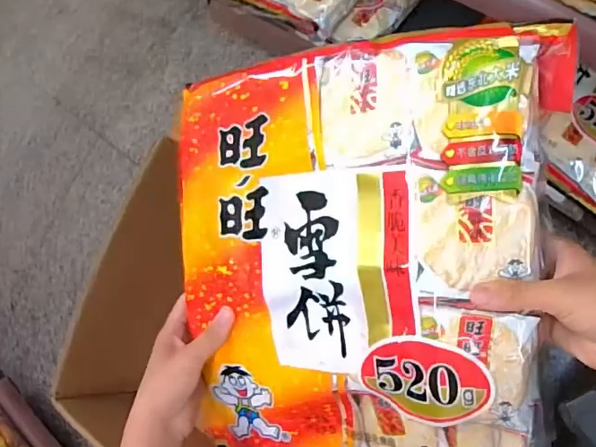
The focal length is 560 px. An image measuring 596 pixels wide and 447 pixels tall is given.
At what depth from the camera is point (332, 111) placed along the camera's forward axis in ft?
1.299

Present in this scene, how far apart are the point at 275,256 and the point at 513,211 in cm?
18.2

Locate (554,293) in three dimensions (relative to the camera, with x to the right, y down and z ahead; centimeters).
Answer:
(16.0, 4.2, 31.9)

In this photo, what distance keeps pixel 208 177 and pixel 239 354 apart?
0.491ft

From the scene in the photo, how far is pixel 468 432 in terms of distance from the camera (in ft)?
1.242

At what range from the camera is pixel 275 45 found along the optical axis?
1059 millimetres

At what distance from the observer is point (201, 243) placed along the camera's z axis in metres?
0.470

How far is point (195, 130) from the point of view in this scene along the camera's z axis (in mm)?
471

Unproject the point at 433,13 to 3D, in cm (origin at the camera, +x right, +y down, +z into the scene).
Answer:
(17.5, -31.7, 77.1)

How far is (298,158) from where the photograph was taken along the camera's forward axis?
1.348 feet

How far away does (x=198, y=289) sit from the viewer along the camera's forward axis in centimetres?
48.0

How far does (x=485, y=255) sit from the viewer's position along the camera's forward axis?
335mm

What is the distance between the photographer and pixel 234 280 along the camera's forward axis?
45.5 cm

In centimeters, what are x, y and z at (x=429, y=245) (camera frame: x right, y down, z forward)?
(8.4, 1.4, 34.9)
